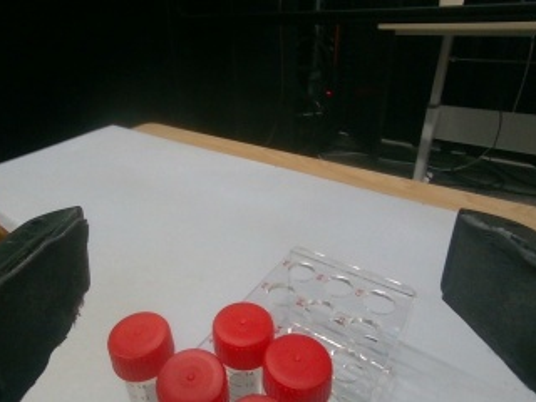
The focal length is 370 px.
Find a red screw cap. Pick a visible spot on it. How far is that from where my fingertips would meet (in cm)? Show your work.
Where the fingertips would meet: at (256, 221), depth: about 11.2 cm
Red screw cap: at (297, 371), depth: about 10.6 cm
Forward = object depth - fingertip depth = 10.6 - 11.2 = -0.6 cm
Right of the fingertips: about 1.2 cm
Down from the fingertips: about 4.3 cm
Total distance = sqrt(forward^2 + right^2 + down^2) = sqrt((-0.6)^2 + 1.2^2 + 4.3^2) = 4.5 cm
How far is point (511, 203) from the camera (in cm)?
44.3
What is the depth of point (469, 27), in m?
1.020
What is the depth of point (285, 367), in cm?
10.7
